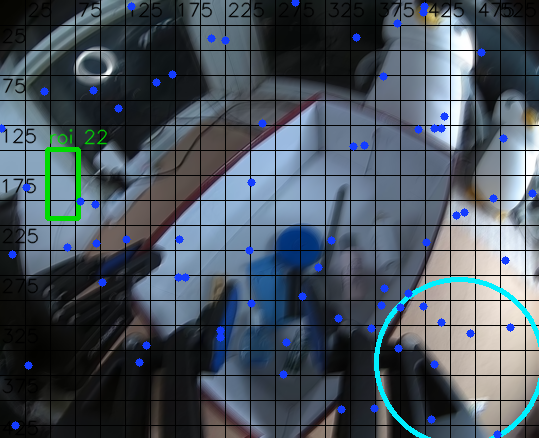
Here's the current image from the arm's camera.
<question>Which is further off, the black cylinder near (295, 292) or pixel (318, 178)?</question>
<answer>Pixel (318, 178)</answer>
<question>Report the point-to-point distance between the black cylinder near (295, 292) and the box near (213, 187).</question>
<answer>5.1 in</answer>
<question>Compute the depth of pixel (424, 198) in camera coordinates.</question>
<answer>9.0 in</answer>
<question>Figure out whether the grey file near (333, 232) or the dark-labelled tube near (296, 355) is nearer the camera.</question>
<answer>The dark-labelled tube</answer>
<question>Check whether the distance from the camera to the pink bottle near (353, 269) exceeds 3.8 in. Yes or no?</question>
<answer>Yes</answer>
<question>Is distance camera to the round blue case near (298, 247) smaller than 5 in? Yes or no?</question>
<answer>No</answer>
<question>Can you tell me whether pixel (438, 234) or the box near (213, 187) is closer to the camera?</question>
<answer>Pixel (438, 234)</answer>
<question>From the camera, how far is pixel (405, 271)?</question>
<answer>6.1 in</answer>
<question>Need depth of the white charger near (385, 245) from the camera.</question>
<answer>7.4 in</answer>
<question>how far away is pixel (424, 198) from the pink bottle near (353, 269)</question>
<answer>6.0 in</answer>
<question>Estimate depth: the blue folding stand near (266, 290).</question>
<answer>8.5 in</answer>
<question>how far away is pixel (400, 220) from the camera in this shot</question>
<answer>9.2 in</answer>
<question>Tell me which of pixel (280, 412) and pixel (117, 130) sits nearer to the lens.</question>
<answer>Pixel (280, 412)</answer>
